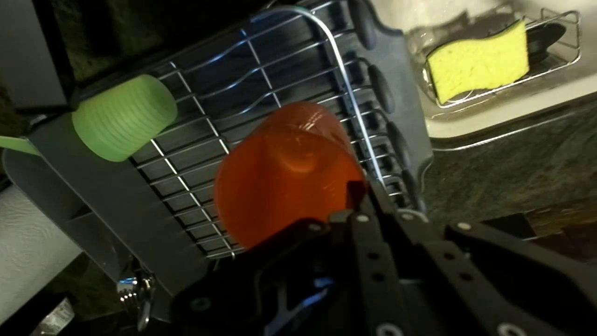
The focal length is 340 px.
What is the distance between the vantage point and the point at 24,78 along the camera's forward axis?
223 millimetres

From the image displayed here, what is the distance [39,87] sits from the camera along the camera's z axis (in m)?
0.23

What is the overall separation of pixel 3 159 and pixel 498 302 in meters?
0.44

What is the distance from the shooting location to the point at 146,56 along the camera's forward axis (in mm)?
429

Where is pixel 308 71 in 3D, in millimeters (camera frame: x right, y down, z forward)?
(10, -110, 385)

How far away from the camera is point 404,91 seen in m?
0.40

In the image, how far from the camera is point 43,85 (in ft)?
0.74

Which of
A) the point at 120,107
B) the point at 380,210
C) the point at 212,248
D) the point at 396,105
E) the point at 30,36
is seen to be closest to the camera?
the point at 380,210

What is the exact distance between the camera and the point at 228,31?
0.28 m

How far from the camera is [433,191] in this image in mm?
499

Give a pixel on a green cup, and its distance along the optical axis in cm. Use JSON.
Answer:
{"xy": [123, 117], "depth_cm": 35.5}

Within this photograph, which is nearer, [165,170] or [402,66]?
[402,66]

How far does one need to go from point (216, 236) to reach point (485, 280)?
1.593ft

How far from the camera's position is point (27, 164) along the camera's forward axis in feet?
1.19

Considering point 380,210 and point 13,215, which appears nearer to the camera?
point 380,210

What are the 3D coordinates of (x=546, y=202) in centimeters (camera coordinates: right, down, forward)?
(35.4, 4.8, 49.3)

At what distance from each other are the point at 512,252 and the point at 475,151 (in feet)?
1.29

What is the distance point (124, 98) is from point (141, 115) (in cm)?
2.3
